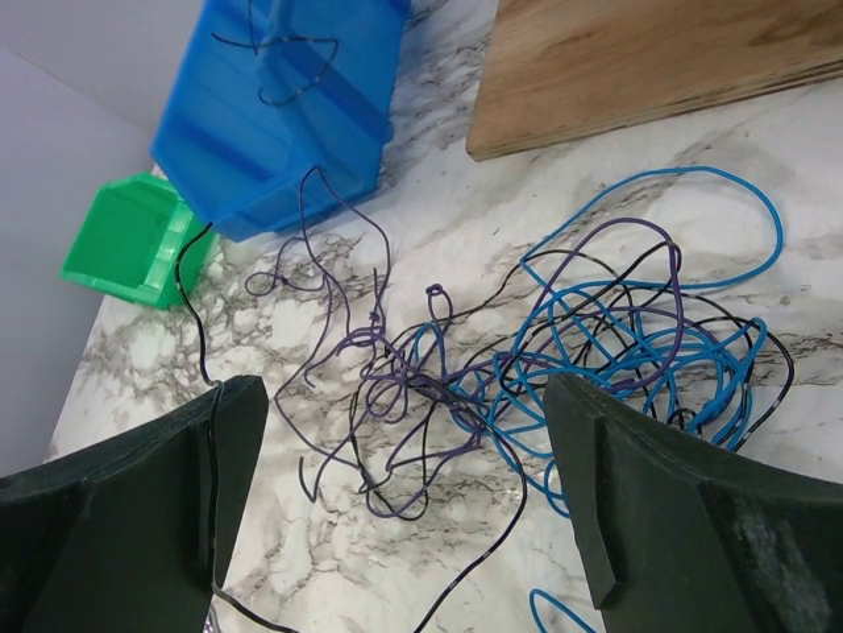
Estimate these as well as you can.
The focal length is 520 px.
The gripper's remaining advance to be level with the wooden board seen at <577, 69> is 20.2 cm.
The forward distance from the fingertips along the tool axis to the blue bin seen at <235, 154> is 31.0 cm.
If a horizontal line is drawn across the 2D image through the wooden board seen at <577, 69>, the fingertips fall below it.
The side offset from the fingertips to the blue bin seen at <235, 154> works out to 15.4 cm left.
